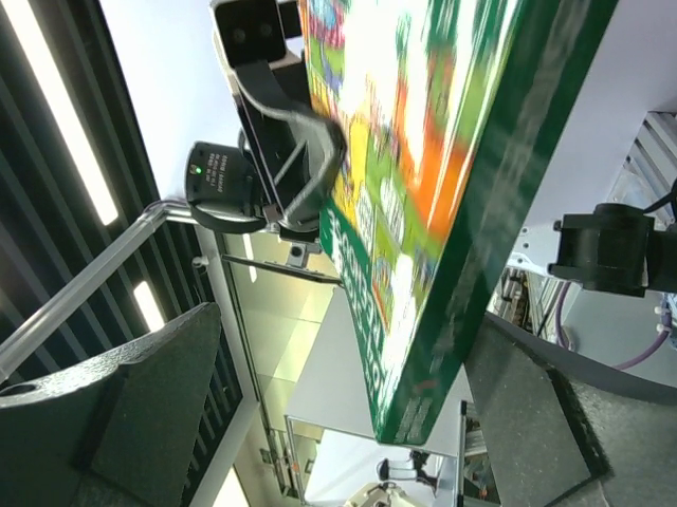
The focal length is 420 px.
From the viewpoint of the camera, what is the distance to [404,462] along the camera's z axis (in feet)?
10.25

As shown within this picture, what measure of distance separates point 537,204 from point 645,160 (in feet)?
0.59

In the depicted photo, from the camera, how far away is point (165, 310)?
298.7cm

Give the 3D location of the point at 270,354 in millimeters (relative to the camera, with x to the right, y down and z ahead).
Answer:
(-705, 940, 4033)

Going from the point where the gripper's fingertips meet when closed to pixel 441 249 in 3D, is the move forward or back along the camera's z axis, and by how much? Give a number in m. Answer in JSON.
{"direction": "back", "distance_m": 0.047}

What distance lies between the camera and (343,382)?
7.667 ft

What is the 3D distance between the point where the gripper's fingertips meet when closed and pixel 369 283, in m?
0.03

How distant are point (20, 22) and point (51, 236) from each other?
937mm

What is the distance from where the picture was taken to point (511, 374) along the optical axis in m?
0.10

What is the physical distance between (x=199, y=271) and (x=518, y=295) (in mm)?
2590

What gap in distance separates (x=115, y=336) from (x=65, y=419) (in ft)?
9.50

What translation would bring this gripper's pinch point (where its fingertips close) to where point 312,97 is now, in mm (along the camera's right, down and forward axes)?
(-13, -97, 50)

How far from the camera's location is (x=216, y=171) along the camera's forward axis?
324 mm

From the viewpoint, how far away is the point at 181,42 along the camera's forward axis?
734 millimetres

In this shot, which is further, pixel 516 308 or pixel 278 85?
pixel 516 308

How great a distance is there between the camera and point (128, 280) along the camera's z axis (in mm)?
2564

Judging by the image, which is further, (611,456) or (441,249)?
(441,249)

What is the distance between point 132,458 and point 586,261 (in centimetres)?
43.1

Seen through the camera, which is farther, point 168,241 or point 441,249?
point 168,241

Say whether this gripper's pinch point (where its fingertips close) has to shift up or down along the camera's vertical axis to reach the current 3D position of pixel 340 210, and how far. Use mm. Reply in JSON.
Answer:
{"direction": "up", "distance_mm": 42}

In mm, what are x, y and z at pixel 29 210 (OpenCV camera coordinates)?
(-1419, -214, 1852)

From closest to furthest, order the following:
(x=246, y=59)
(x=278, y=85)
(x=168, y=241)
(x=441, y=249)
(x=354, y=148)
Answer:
(x=441, y=249)
(x=354, y=148)
(x=278, y=85)
(x=246, y=59)
(x=168, y=241)

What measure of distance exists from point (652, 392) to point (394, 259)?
7.9 centimetres

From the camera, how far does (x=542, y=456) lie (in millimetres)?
89

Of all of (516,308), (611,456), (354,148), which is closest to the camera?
(611,456)

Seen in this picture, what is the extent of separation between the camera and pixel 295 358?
3993mm

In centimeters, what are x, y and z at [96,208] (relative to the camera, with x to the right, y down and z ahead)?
(-134.6, -27.1, 224.7)
